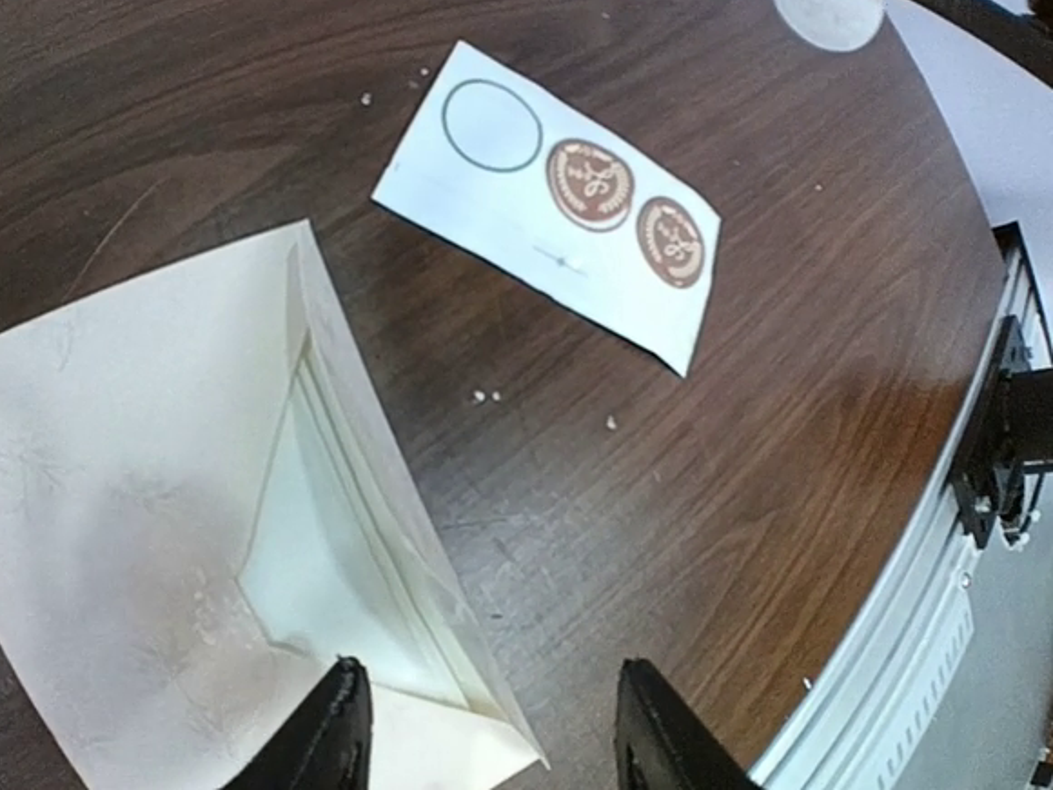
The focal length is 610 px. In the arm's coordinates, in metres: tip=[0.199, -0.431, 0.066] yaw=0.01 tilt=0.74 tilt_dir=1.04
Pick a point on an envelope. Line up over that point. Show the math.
Envelope: at (187, 522)
Spot straight below the gripper: (397, 620)
Gap right in the image ≈ -0.052 m
Gap up in the image ≈ 0.024 m
Image right, in the arm's axes = (cos(yaw), sin(yaw)) = (cos(0.01), sin(0.01)) = (1.000, 0.010)
Image up, in the arm's axes = (-sin(yaw), cos(yaw)) = (-0.010, 1.000)
Move = gap right × image right + gap up × image up = -0.052 × (1.000, 0.010) + 0.024 × (-0.010, 1.000) = (-0.052, 0.023) m
Goal = tip + move = (0.199, -0.431) + (-0.052, 0.023) = (0.147, -0.408) m
Length of the move = √((-0.052)² + 0.023²) = 0.057 m
Lined up to begin with (within 0.02 m)? 0.057 ≥ 0.02, so no
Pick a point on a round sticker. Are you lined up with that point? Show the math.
Round sticker: at (590, 180)
Spot straight below the gripper: (397, 620)
Gap right in the image ≈ 0.056 m
Gap up in the image ≈ 0.128 m
Image right, in the arm's axes = (cos(yaw), sin(yaw)) = (cos(0.01), sin(0.01)) = (1.000, 0.010)
Image up, in the arm's axes = (-sin(yaw), cos(yaw)) = (-0.010, 1.000)
Move = gap right × image right + gap up × image up = 0.056 × (1.000, 0.010) + 0.128 × (-0.010, 1.000) = (0.055, 0.129) m
Goal = tip + move = (0.199, -0.431) + (0.055, 0.129) = (0.254, -0.302) m
Length of the move = √(0.055² + 0.129²) = 0.140 m
Lined up (within 0.02 m)? 0.140 ≥ 0.02, so no
